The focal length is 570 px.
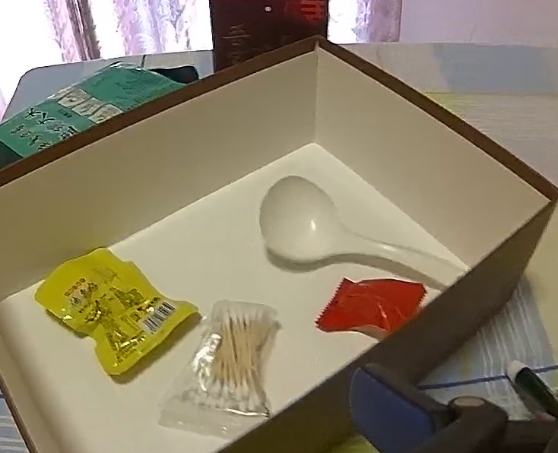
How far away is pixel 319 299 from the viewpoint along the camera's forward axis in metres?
0.422

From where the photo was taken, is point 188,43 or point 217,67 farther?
point 188,43

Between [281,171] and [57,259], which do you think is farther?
[281,171]

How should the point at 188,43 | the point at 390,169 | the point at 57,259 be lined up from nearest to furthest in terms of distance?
1. the point at 57,259
2. the point at 390,169
3. the point at 188,43

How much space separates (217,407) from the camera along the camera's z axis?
350 millimetres

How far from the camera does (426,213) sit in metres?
0.457

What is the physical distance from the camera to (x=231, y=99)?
446 mm

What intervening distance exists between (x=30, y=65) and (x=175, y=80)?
111.8cm

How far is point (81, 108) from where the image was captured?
53.6 centimetres

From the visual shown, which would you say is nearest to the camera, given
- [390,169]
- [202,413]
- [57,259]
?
[202,413]

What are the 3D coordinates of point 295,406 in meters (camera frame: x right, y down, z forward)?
(0.009, 0.080, 0.246)

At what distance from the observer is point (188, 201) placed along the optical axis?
1.572 ft

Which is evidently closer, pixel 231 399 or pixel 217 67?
pixel 231 399

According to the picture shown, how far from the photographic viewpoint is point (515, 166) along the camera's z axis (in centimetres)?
35.8

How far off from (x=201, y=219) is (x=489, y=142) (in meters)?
0.241

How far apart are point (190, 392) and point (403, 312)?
0.502ft

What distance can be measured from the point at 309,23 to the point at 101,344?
31.3cm

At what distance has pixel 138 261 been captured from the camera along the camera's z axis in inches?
17.39

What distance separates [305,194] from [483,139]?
15.3 cm

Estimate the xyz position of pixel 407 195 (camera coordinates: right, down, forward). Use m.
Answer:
(0.109, -0.025, 0.466)

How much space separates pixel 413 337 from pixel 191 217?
0.240 m

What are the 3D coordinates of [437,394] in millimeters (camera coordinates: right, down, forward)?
(113, 114, 370)

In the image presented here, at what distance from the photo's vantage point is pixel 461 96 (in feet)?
2.019
